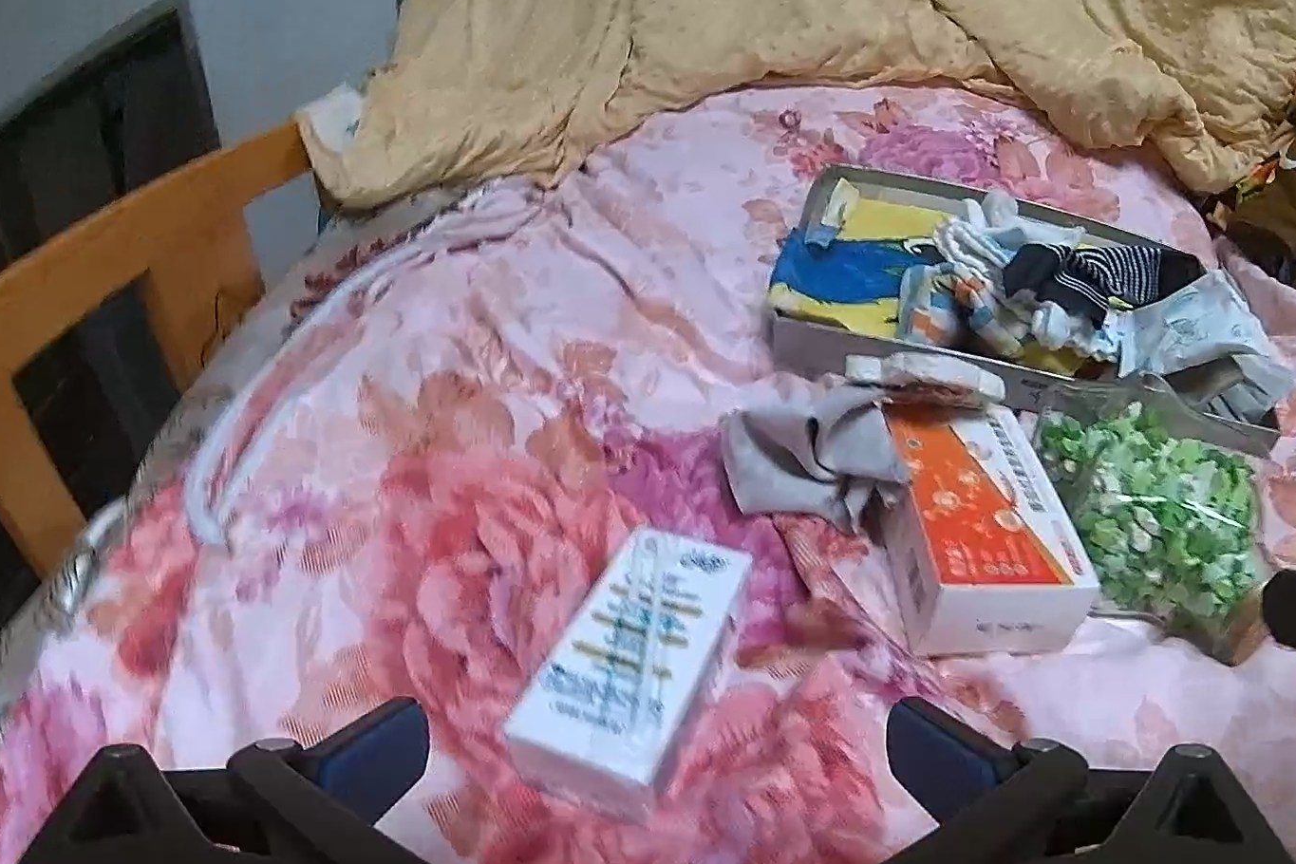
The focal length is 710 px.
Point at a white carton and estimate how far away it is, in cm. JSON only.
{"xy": [636, 667], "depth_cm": 24.2}
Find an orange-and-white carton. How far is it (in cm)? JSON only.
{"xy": [983, 535], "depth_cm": 27.3}
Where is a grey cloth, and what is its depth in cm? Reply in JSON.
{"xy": [802, 459], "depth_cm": 31.6}
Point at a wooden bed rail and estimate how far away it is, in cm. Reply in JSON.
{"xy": [81, 278], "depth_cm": 31.4}
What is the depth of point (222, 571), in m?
0.217
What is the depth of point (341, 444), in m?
0.258
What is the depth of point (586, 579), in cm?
28.2
